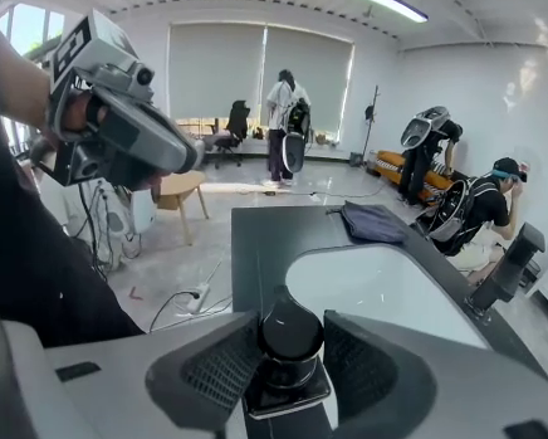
Okay, the surface at (336, 174) versus the surface at (441, 204): which one's closer to the camera? Answer in a sentence.
Out of the surface at (336, 174) and the surface at (441, 204), closest to the camera is the surface at (441, 204).

How much distance separates the camera from the surface at (370, 100), in meters? Roughly is fine. Answer in a sentence.
The z-distance from the camera to the surface at (370, 100) is 3.2 m.

How far does the surface at (366, 47) lie from the point of view of this shot, in meters? Roughly is fine. Answer in a sentence.
Looking through the camera, the surface at (366, 47) is about 2.7 m away.

